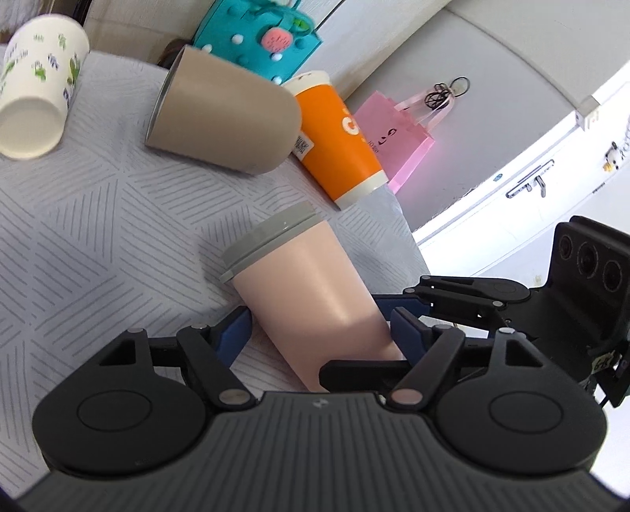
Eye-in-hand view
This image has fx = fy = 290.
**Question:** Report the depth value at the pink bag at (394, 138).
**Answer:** Around 88.9 centimeters.

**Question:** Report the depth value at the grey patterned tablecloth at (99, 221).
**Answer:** Around 13.0 centimeters.

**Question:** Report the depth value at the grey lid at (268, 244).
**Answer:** Around 13.3 centimeters.

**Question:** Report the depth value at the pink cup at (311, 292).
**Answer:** Around 13.4 centimeters.

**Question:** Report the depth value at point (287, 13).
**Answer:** Around 55.6 centimeters.

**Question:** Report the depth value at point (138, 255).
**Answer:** Around 13.9 centimeters.

